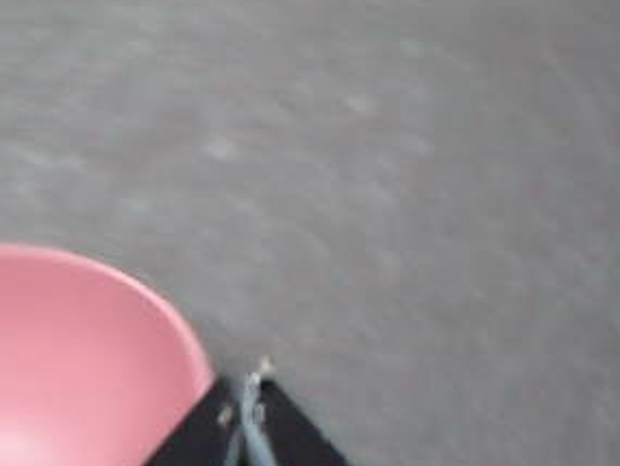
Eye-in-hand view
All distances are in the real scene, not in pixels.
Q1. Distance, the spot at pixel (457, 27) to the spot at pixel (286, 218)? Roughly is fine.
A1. 24 centimeters

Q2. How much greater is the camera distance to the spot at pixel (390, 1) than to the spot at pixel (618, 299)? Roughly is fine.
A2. 26 centimeters

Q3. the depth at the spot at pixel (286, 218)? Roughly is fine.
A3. 45 centimeters

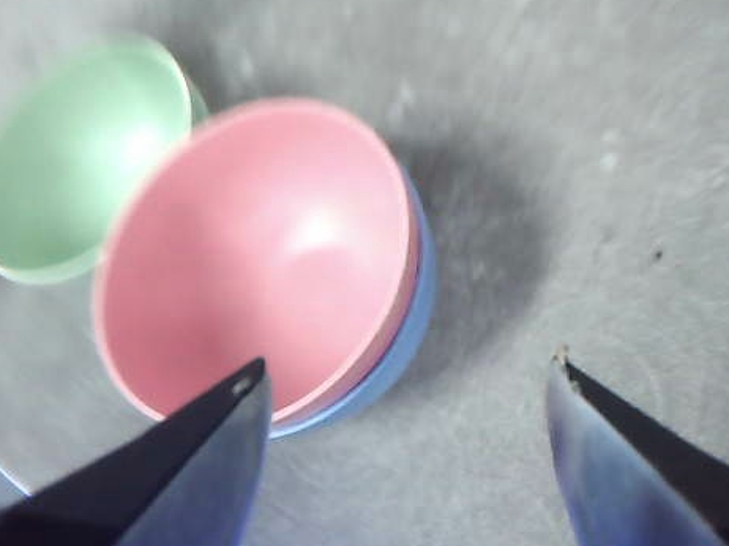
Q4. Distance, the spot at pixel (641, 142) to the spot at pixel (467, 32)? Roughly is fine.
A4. 13 centimeters

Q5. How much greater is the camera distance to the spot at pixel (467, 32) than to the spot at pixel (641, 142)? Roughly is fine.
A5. 6 centimeters

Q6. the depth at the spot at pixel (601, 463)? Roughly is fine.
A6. 9 centimeters

